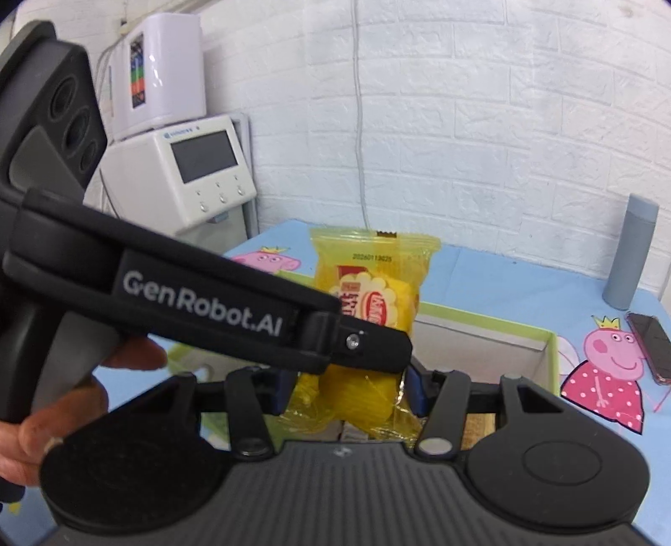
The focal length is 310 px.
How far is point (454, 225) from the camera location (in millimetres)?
567

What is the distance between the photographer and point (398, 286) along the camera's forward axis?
0.450 feet

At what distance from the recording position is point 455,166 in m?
0.515

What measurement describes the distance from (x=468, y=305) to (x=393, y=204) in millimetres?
279

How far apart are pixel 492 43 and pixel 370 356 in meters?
0.555

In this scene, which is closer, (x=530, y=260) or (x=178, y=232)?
(x=530, y=260)

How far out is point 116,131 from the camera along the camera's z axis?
23.66 inches

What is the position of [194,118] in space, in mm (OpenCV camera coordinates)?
(-354, -373, 593)

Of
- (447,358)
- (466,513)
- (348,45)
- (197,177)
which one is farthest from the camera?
(197,177)

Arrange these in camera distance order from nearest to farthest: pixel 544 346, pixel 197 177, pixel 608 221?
pixel 544 346 < pixel 608 221 < pixel 197 177

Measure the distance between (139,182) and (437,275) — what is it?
676mm

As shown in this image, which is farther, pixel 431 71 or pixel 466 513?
pixel 431 71

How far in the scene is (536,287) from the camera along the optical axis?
1.454 ft

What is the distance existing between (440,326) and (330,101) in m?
0.512

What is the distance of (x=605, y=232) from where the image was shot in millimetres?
415

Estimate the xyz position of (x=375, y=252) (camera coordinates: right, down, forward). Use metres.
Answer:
(0.014, -0.012, 0.145)

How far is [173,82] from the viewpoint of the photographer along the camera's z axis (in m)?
0.507

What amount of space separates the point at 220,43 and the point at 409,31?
503mm

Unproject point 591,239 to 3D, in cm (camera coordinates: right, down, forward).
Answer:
(44.6, -7.2, 43.7)

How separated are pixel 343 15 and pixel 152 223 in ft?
2.054

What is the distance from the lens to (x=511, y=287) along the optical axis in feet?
1.479

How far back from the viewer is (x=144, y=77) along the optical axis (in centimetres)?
47.1
